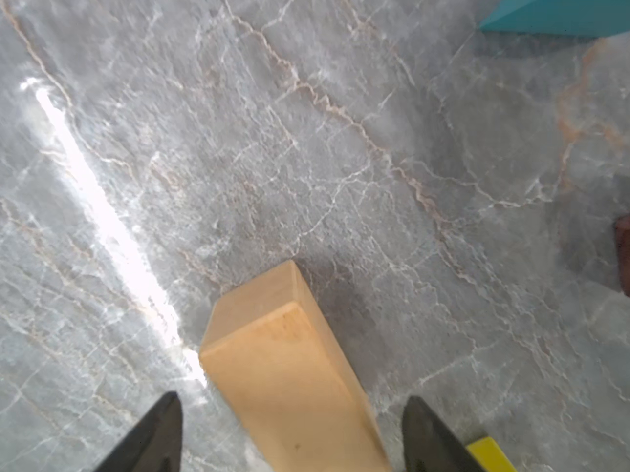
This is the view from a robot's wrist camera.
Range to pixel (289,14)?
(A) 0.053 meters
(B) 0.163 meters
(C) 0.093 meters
C

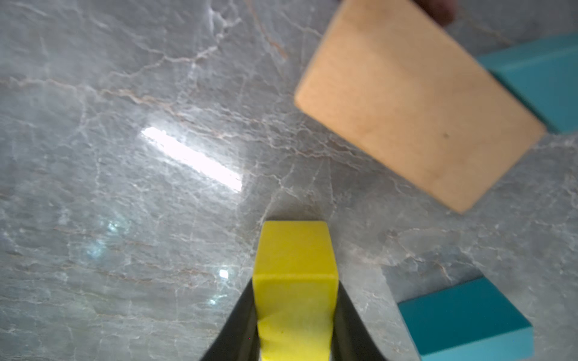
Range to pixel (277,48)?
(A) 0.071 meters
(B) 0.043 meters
A

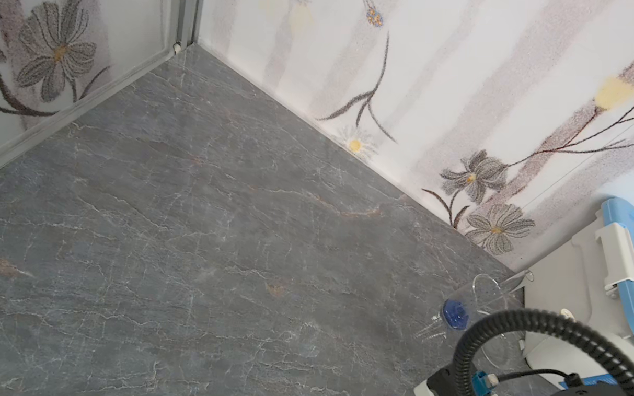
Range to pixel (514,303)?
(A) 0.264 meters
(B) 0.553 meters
B

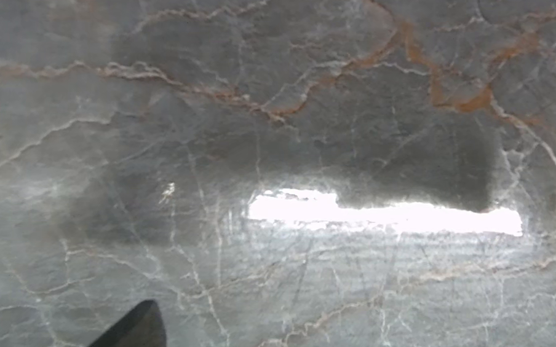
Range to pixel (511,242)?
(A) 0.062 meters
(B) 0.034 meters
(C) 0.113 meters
C

